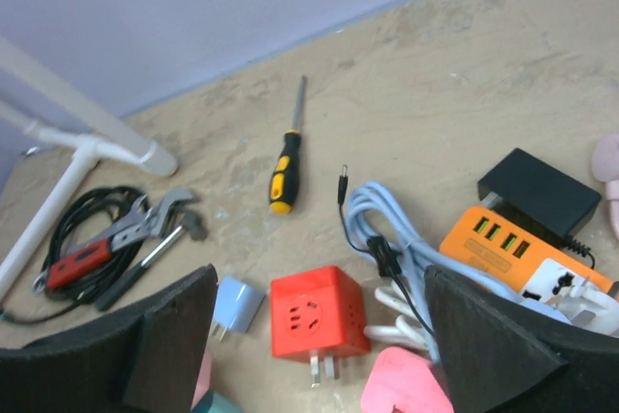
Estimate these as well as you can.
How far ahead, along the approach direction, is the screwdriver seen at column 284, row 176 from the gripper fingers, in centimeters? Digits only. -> 20.6
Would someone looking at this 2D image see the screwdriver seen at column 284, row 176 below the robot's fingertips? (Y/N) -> N
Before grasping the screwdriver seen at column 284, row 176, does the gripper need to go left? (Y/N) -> Y
